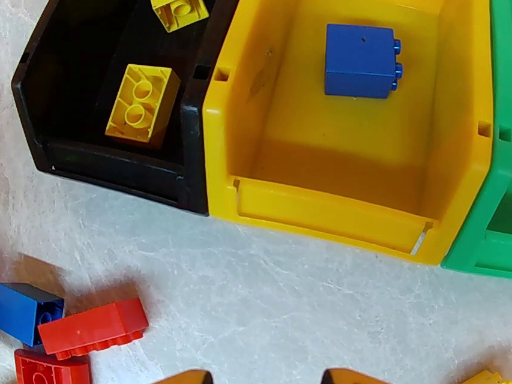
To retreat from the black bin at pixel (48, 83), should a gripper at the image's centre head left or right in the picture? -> right
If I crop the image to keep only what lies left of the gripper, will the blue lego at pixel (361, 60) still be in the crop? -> no
